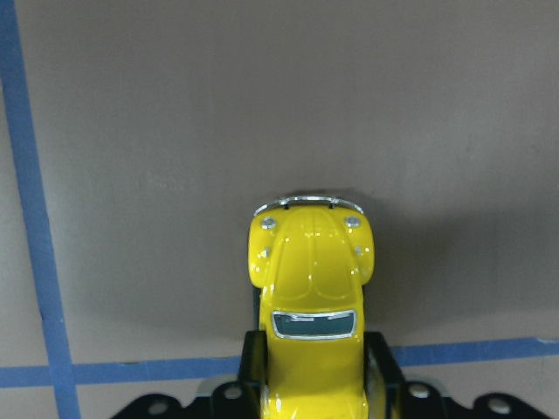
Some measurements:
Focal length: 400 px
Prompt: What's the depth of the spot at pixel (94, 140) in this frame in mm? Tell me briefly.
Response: Maybe 157 millimeters.

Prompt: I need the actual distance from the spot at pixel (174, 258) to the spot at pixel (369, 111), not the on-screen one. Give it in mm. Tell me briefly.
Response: The distance is about 98 millimeters.

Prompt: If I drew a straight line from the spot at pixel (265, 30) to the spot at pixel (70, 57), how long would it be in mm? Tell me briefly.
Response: About 74 millimeters.

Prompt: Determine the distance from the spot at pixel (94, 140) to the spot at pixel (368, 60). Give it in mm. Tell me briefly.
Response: 110 millimeters or so.

